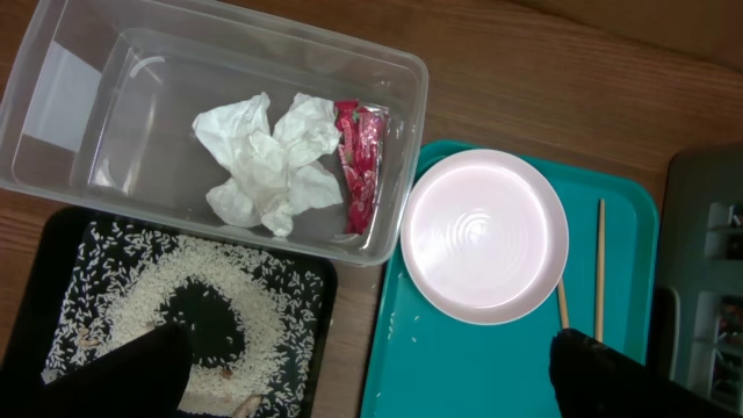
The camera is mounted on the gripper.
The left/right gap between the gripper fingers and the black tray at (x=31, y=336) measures 32 cm to the left.
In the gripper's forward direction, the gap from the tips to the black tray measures 19 cm.
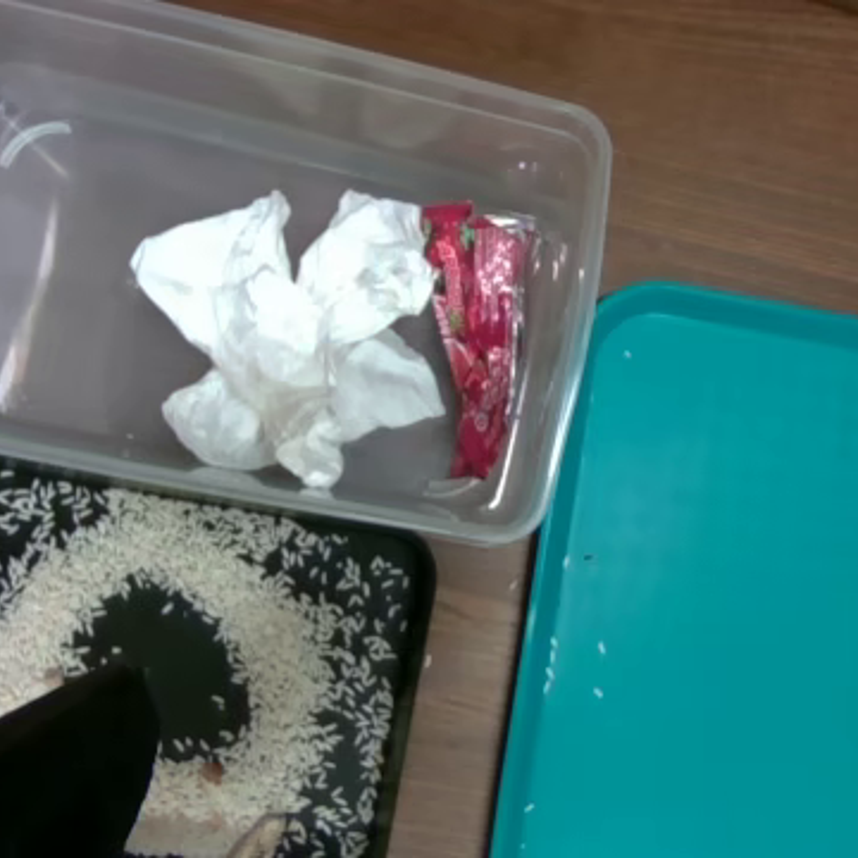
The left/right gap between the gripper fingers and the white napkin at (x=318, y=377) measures 10 cm to the left.
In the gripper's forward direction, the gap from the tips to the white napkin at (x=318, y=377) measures 26 cm.
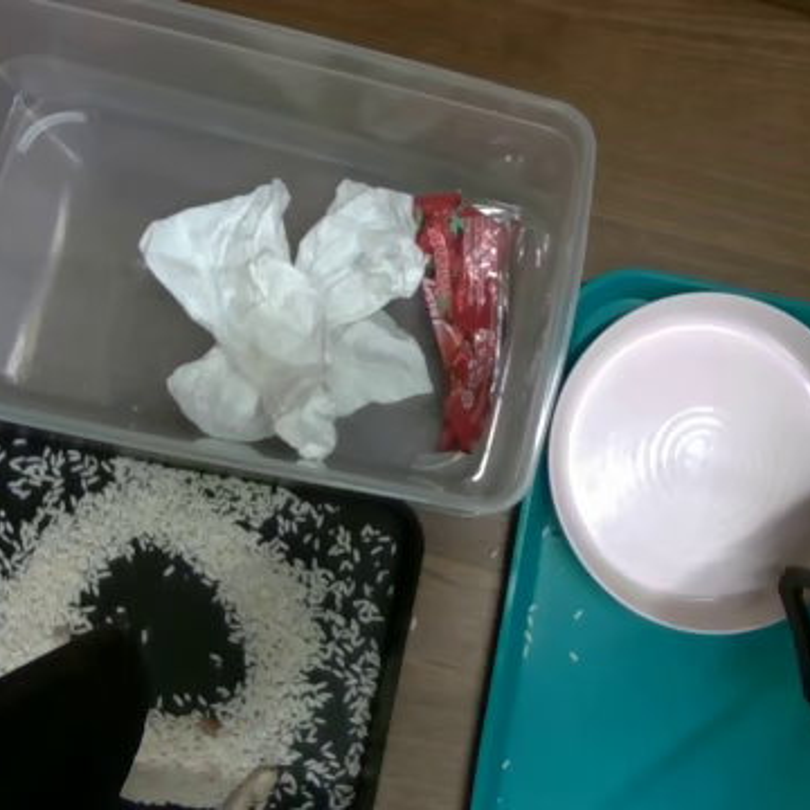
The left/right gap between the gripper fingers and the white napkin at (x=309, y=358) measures 9 cm to the left.
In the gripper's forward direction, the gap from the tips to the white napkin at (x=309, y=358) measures 26 cm.
